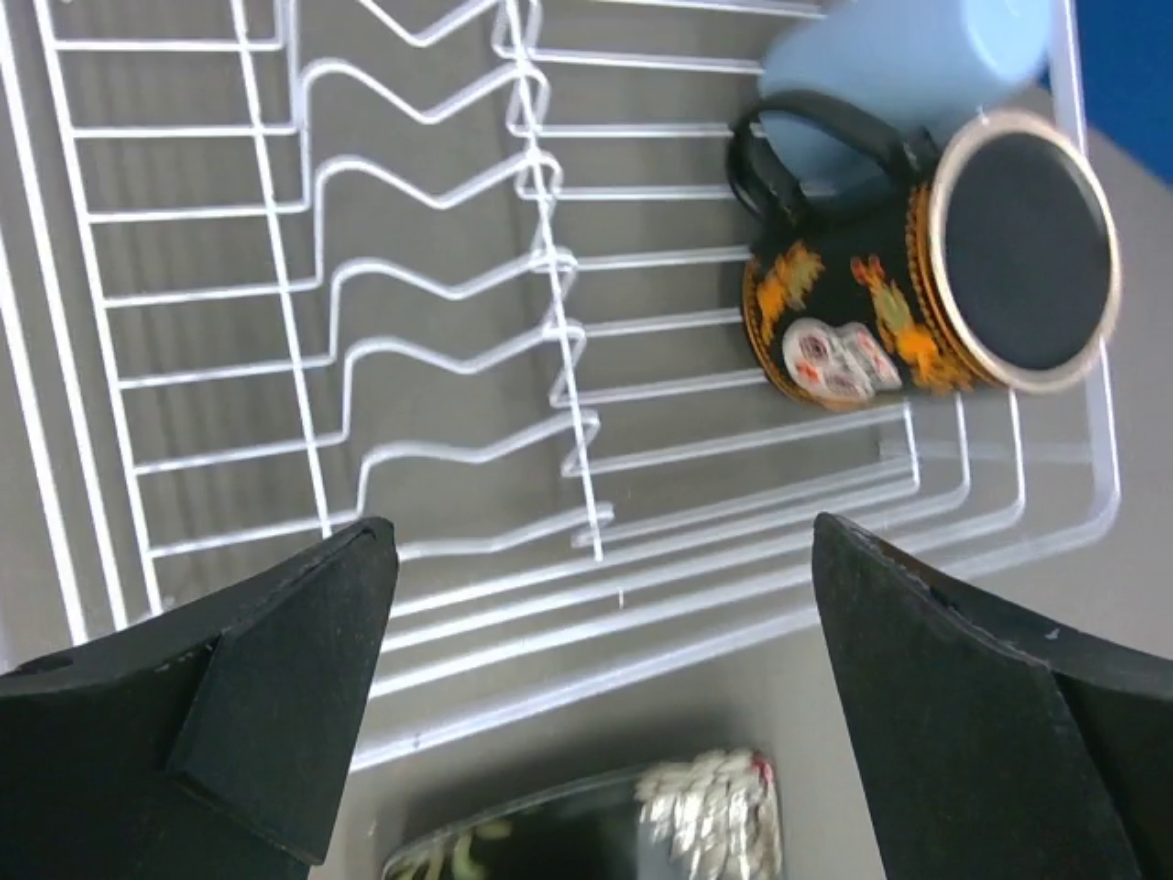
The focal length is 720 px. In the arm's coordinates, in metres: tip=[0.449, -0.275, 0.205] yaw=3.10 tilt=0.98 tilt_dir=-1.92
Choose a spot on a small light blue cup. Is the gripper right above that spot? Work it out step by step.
Small light blue cup: pixel (908, 55)
Going straight down, the gripper lands at: (441, 501)
Error right in the image ≈ 0.154 m
Error up in the image ≈ 0.171 m
Image right, in the arm's axes = (cos(yaw), sin(yaw)) = (cos(3.10), sin(3.10)) = (-0.999, 0.042)
Image up, in the arm's axes = (-sin(yaw), cos(yaw)) = (-0.042, -0.999)
Move = error right * image right + error up * image up = 0.154 * (-0.999, 0.042) + 0.171 * (-0.042, -0.999) = (-0.161, -0.164) m
New position = tip + move = (0.449, -0.275) + (-0.161, -0.164) = (0.288, -0.439) m
Length of the move = sqrt((-0.161)^2 + (-0.164)^2) = 0.230 m
Lined up (within 0.02 m)? 0.230 >= 0.02, so no
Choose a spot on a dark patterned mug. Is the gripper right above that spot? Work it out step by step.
Dark patterned mug: pixel (880, 303)
Going straight down, the gripper lands at: (441, 501)
Error right in the image ≈ 0.144 m
Error up in the image ≈ 0.075 m
Image right, in the arm's axes = (cos(yaw), sin(yaw)) = (cos(3.10), sin(3.10)) = (-0.999, 0.042)
Image up, in the arm's axes = (-sin(yaw), cos(yaw)) = (-0.042, -0.999)
Move = error right * image right + error up * image up = 0.144 * (-0.999, 0.042) + 0.075 * (-0.042, -0.999) = (-0.147, -0.069) m
New position = tip + move = (0.449, -0.275) + (-0.147, -0.069) = (0.302, -0.344) m
Length of the move = sqrt((-0.147)^2 + (-0.069)^2) = 0.162 m
Lined up (within 0.02 m)? 0.162 >= 0.02, so no
